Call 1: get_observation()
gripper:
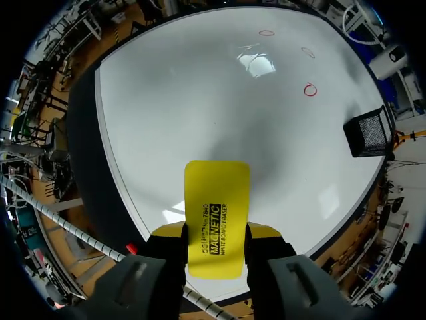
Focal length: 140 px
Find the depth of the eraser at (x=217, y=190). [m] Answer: 0.093 metres.
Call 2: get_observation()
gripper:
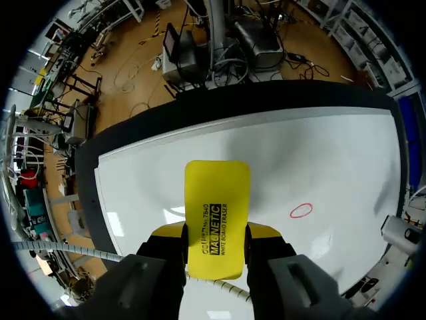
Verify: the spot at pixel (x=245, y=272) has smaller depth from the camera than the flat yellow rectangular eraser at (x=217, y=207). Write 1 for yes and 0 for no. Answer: 0
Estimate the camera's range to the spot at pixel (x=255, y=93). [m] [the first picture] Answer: 0.185 metres.
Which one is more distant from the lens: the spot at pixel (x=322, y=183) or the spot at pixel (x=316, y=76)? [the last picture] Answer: The spot at pixel (x=316, y=76).
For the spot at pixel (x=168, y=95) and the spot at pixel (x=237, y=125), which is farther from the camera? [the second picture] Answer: The spot at pixel (x=168, y=95).
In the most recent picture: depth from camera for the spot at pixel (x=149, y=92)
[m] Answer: 1.037 metres.
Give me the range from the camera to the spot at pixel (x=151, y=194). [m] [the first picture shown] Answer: 0.179 metres.
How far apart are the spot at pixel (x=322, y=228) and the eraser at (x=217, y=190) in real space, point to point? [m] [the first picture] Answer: 0.230 metres.
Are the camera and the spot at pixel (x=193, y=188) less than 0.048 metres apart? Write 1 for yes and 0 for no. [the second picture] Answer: 0
